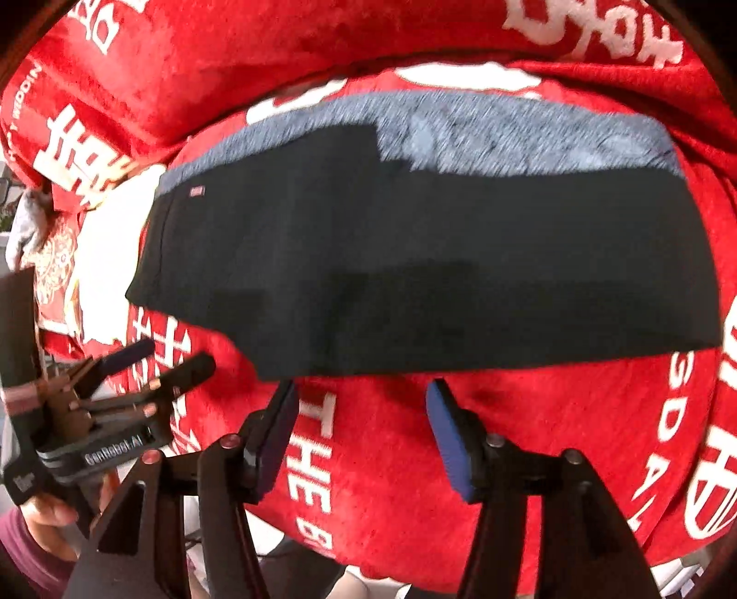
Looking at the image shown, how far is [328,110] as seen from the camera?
0.184 m

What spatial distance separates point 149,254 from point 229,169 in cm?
18.0

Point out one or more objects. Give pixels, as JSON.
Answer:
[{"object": "pants", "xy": [414, 267]}]

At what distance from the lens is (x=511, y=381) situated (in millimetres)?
153

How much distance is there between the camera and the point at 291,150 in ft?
0.668

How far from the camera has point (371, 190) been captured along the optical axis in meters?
0.182

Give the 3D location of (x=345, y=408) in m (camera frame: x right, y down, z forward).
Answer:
(-0.011, 0.063, 0.190)

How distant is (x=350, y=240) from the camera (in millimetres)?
190

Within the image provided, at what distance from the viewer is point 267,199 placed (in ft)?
0.713

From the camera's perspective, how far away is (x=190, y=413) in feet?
0.864

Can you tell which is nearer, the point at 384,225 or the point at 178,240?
the point at 384,225

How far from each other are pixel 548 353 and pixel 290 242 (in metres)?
0.196

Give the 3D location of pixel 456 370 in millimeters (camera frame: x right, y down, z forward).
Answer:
(57, 32, 164)

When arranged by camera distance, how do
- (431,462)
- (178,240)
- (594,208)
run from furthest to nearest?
(178,240), (431,462), (594,208)

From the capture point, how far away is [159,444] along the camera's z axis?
0.109 m

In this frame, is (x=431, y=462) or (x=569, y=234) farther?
(x=431, y=462)

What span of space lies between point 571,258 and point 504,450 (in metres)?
0.120

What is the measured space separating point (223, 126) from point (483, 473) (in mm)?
433
